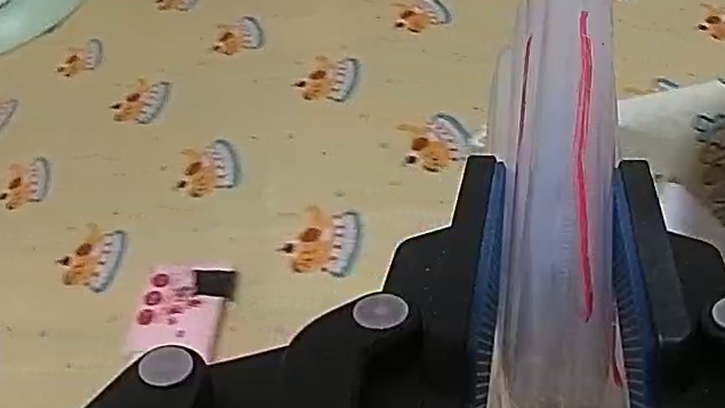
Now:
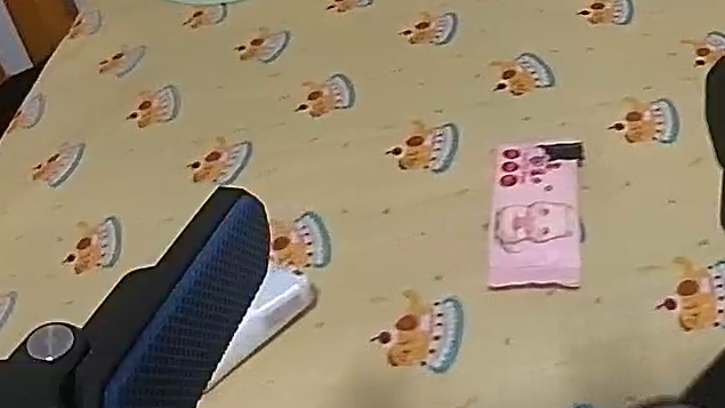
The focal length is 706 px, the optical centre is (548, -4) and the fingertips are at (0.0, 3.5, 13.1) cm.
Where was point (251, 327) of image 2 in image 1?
out of view
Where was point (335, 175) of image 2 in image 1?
[11, 284]
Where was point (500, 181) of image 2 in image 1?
[139, 316]
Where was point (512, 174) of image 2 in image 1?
[152, 308]
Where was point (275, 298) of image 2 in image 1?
out of view
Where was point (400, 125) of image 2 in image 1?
[78, 227]
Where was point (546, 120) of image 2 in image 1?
[215, 233]
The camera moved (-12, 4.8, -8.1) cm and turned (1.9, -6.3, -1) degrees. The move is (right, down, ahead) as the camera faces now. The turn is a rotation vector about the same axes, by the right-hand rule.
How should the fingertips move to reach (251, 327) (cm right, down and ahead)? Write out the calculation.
In image 1: out of view, so can't triangulate
Depth: about 24.6 cm
Right of the camera: about -12.1 cm
Down from the camera: about 13.5 cm
From the fingertips = (right, down, depth) - fingertips = (-12.1, 13.5, 24.6) - (0.0, 3.5, 13.1) = (-12.1, 10.0, 11.5) cm
If I closed now, would that point be between the fingertips? no
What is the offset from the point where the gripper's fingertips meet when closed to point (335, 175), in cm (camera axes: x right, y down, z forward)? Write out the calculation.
In image 1: (11, 284)
Lens distortion: too large to triangulate
Depth: about 34.4 cm
Right of the camera: about -11.0 cm
Down from the camera: about 9.2 cm
From the fingertips = (right, down, depth) - fingertips = (-11.0, 9.2, 34.4) - (0.0, 3.5, 13.1) = (-11.0, 5.7, 21.3) cm
If I closed now, would that point be between the fingertips? no
